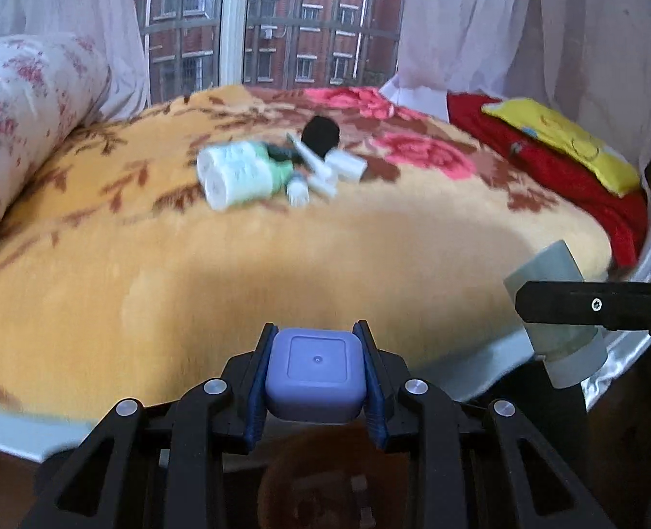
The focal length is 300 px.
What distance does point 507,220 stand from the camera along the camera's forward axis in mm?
305

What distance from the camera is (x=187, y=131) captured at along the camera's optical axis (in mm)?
447

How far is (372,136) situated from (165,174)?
0.367 m

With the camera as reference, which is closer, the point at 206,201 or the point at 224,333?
the point at 224,333

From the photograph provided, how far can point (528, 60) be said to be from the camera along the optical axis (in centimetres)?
58.5

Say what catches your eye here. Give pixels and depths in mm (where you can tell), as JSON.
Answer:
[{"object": "small lilac square container", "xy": [314, 375], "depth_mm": 87}, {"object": "bed", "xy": [267, 285], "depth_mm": 188}, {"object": "brown round bin", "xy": [330, 498]}]

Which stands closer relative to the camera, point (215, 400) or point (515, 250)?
point (215, 400)

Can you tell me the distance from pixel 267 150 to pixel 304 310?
0.258 meters

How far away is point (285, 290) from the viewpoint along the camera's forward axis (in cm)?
18.6

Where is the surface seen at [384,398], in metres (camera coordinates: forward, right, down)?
(0.075, 0.016, 0.037)

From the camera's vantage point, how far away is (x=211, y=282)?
0.604 ft

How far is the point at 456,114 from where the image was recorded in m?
0.653

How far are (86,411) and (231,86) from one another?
70.5 cm

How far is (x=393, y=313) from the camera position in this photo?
0.186 metres

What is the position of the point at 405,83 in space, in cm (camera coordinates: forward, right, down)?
(67.8, 22.1, -48.8)

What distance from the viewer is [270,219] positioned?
0.831ft

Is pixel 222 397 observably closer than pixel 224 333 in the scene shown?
Yes
